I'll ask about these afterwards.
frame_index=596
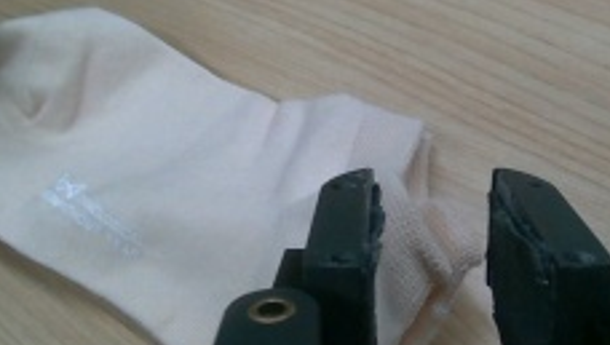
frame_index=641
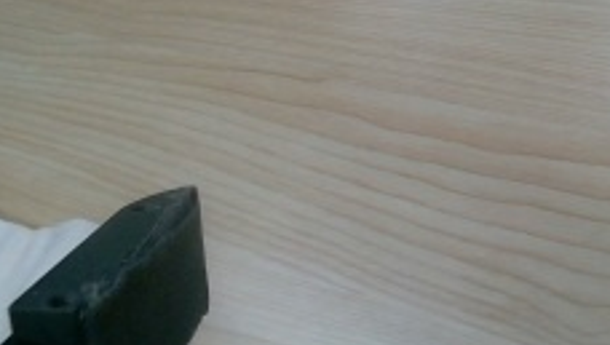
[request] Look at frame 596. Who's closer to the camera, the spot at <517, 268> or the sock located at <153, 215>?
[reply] The nearer one is the spot at <517, 268>.
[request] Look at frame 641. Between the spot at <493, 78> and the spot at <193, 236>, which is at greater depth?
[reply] the spot at <493, 78>
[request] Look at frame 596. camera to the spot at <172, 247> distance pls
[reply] It's about 167 mm away.
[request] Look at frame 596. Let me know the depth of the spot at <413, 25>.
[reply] About 200 mm.
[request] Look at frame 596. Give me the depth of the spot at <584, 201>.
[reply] 146 mm or so.
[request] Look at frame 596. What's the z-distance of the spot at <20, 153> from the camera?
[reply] Somewhere near 207 mm.
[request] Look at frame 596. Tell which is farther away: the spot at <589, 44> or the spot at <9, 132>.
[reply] The more distant is the spot at <9, 132>.
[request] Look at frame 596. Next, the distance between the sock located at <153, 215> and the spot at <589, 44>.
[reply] Close to 142 mm.
